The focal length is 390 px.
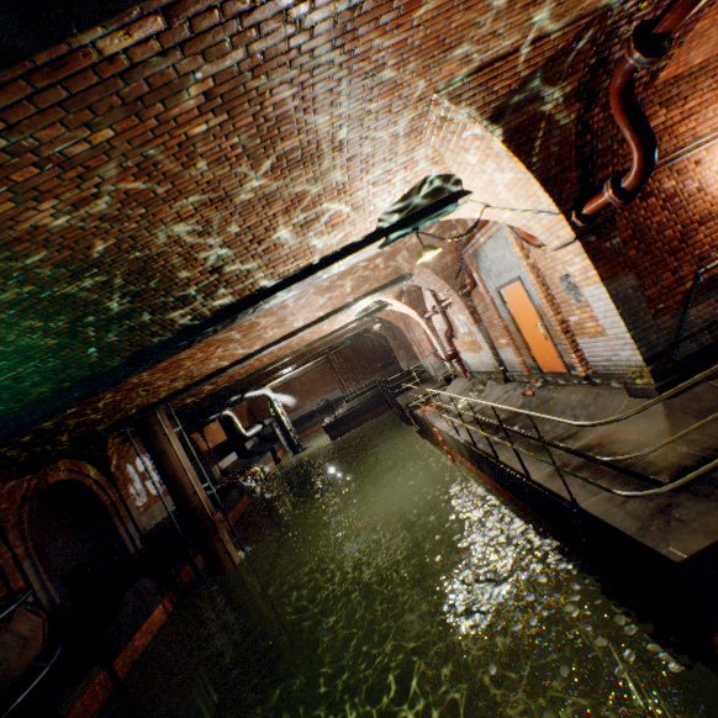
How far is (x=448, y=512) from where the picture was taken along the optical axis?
1697 centimetres

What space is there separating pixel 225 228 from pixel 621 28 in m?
4.64

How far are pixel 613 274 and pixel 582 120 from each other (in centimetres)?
208

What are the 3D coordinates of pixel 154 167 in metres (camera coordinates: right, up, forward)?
(-1.44, 1.35, 2.79)

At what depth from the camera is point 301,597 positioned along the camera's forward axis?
1690cm

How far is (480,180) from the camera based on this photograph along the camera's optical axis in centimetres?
560

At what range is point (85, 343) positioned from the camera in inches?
192

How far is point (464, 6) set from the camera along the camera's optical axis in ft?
9.28

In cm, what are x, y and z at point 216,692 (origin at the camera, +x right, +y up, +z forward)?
(-435, -1017, 1183)

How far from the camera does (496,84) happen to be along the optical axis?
404 cm

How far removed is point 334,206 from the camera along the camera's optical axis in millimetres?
4846

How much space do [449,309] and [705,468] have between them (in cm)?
992

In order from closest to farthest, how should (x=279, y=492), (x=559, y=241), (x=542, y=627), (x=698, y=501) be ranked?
(x=698, y=501) < (x=559, y=241) < (x=542, y=627) < (x=279, y=492)

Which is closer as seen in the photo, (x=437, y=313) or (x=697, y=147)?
(x=697, y=147)

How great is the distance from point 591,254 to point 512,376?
5.46 metres

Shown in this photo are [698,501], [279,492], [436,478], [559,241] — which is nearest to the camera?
[698,501]

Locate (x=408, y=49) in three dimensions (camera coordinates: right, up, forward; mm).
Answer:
(373, 2317, 2999)

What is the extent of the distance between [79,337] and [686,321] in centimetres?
831

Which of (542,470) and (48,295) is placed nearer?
(48,295)

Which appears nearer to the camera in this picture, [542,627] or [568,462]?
[568,462]

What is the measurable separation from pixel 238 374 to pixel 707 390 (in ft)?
44.1

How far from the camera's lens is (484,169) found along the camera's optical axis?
17.4 feet

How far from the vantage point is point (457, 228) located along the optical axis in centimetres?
965
